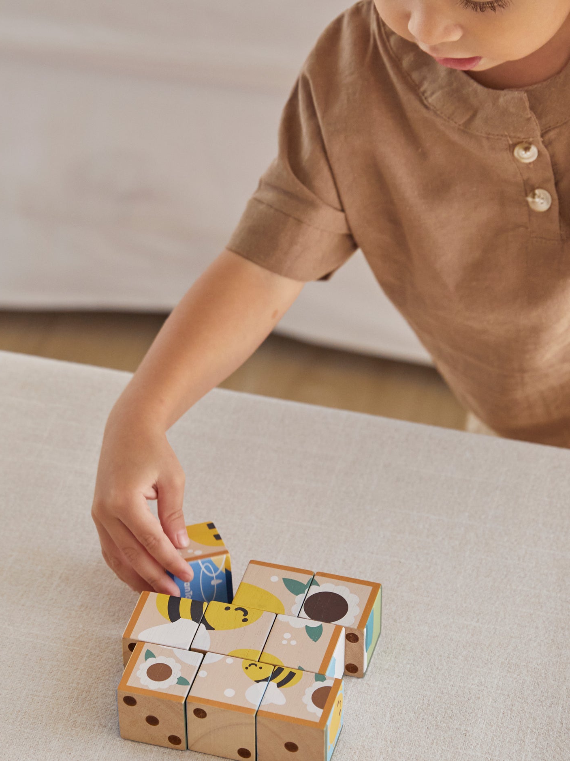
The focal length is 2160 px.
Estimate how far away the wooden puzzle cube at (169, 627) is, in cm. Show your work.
Endpoints: (123, 663), (206, 603)
Physical size: about 5.8 cm
Apparent size = sqrt((206 - 123)^2 + (663 - 603)^2) = 102 px
Distance from the camera = focal length * physical size / apparent size = 2160 * 5.8 / 102 = 122.8 cm
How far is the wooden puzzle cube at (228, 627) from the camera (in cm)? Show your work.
Endpoints: (199, 625), (267, 638)
Physical size: about 3.9 cm
Apparent size = sqrt((267 - 199)^2 + (638 - 625)^2) = 69 px
Distance from the camera = focal length * physical size / apparent size = 2160 * 3.9 / 69 = 122.1 cm
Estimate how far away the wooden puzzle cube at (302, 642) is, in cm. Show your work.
Endpoints: (267, 637), (344, 654)
Physical size: about 4.4 cm
Apparent size = sqrt((344 - 267)^2 + (654 - 637)^2) = 79 px
Distance from the camera = focal length * physical size / apparent size = 2160 * 4.4 / 79 = 120.3 cm
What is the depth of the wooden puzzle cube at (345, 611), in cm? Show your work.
Endpoints: (347, 576), (347, 675)
Physical size: about 5.6 cm
Apparent size = 675 - 576 = 99 px
Distance from the camera = focal length * physical size / apparent size = 2160 * 5.6 / 99 = 122.2 cm
